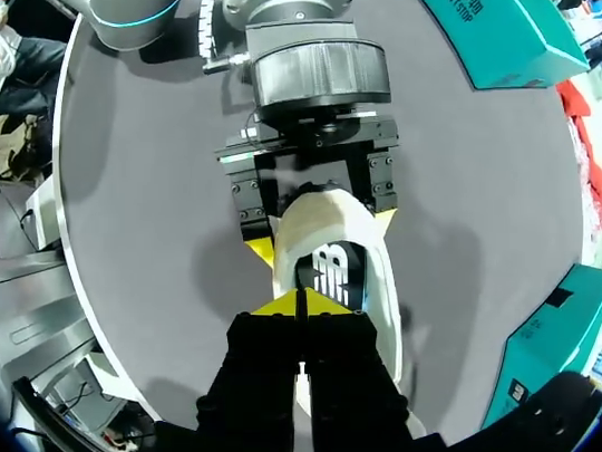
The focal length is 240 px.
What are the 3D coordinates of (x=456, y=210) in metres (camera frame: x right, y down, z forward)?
(0.179, -0.014, 0.230)

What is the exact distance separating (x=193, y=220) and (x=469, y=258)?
0.321m

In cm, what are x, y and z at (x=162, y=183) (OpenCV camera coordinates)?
(-15.0, -4.3, 22.1)

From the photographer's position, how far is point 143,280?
0.759 ft

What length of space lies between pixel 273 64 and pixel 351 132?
81mm

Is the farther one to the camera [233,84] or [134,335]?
[134,335]

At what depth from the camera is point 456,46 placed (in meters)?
0.199

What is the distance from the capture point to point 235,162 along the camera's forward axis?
15.4cm

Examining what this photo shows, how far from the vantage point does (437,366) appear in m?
0.250

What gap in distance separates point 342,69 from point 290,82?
0.070 feet

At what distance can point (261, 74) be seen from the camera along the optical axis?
0.084 m

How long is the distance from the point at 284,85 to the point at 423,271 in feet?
0.772

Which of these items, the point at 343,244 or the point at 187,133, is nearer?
the point at 343,244

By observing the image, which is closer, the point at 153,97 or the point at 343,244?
the point at 343,244

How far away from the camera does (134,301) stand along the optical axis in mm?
234

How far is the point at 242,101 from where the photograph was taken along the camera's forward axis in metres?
0.214

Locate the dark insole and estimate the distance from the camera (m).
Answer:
(333, 269), 0.189 m

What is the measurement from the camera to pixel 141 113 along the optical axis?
21.1 cm
